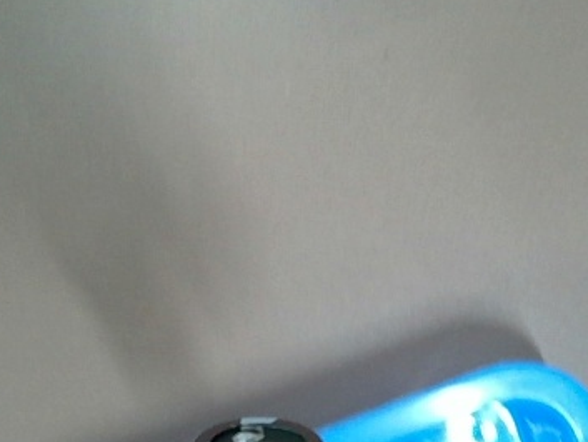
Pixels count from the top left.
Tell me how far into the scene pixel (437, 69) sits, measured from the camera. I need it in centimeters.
25.2 cm

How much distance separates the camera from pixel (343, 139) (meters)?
0.251 m

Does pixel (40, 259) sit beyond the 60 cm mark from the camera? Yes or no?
No

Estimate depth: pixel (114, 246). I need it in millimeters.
249 mm

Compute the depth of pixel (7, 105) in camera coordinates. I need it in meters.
0.244 m

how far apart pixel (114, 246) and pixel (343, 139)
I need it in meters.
0.097 m

